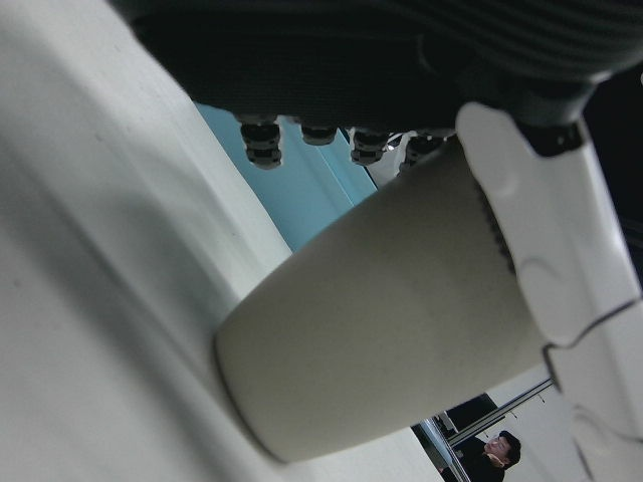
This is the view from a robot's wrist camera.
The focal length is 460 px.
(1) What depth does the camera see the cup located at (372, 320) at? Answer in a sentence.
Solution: The depth at the cup located at (372, 320) is 11.7 centimeters.
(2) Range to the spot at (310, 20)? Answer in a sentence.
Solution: The estimated depth of the spot at (310, 20) from the camera is 7.2 centimeters.
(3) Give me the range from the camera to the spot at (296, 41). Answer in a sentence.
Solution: In this image, the depth of the spot at (296, 41) is roughly 7.6 centimeters.
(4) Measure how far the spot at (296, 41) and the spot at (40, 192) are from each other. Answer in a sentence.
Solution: The segment joining the spot at (296, 41) and the spot at (40, 192) has a length of 7.4 centimeters.
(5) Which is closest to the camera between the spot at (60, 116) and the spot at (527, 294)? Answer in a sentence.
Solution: Checking the spot at (60, 116) against the spot at (527, 294), the one with less depth is the spot at (527, 294).
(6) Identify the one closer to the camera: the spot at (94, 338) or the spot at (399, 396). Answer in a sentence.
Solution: Measured from the camera, the closer of the spot at (94, 338) and the spot at (399, 396) is the spot at (94, 338).
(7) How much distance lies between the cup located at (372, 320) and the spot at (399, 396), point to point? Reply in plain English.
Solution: Straight-line distance, the cup located at (372, 320) to the spot at (399, 396): 2.3 centimeters.
